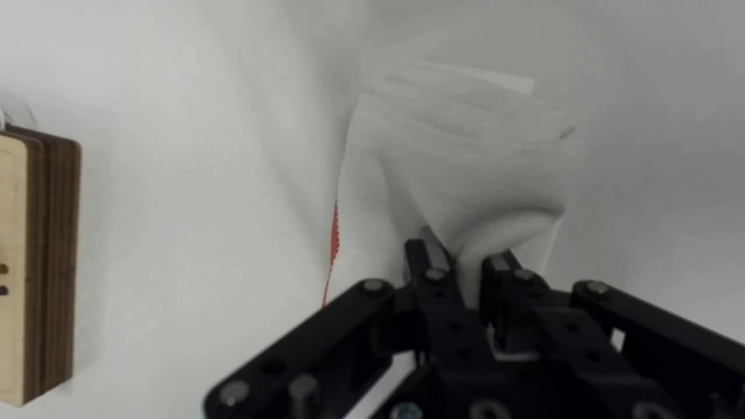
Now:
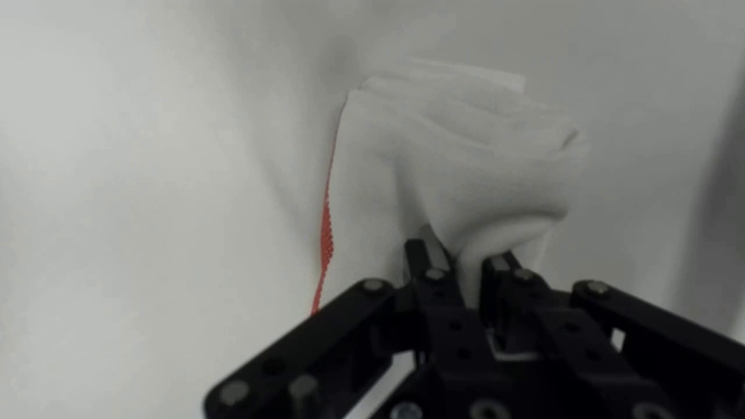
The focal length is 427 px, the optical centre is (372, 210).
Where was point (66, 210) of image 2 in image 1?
[181, 204]
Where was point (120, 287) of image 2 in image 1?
[233, 281]
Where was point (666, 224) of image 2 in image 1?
out of view
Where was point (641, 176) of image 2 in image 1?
out of view
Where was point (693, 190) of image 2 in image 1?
out of view
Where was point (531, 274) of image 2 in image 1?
on the gripper
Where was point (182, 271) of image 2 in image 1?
[298, 267]
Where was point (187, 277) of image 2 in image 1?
[302, 273]
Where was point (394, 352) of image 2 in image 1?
on the gripper
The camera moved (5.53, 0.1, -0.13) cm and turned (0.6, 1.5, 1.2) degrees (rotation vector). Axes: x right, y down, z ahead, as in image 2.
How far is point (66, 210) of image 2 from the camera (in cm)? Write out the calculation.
Same point in image 1: (181, 204)
Lens distortion: small
Without the rotation = (181, 204) rotated by (-0.6, -1.5, -1.2) degrees = (167, 213)
Shift in x = 167 - 66 = 101 px
Pixels from centre = 167 - 372 = -205 px
Depth = (focal length · move right - pixels from centre · move ahead) / shift = (427 · 5.53 - (-205) · (-0.13)) / 101 = (2361.31 - 26.65) / 101 = 2334.66 / 101 = 23.1 cm
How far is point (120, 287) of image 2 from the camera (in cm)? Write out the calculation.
Same point in image 1: (233, 281)
Lens distortion: small
Without the rotation = (233, 281) rotated by (-0.6, -1.5, -1.2) degrees = (222, 289)
Shift in x = 222 - 120 = 102 px
Pixels from centre = 222 - 372 = -150 px
Depth = (focal length · move right - pixels from centre · move ahead) / shift = (427 · 5.53 - (-150) · (-0.13)) / 102 = (2361.31 - 19.5) / 102 = 2341.81 / 102 = 23.0 cm
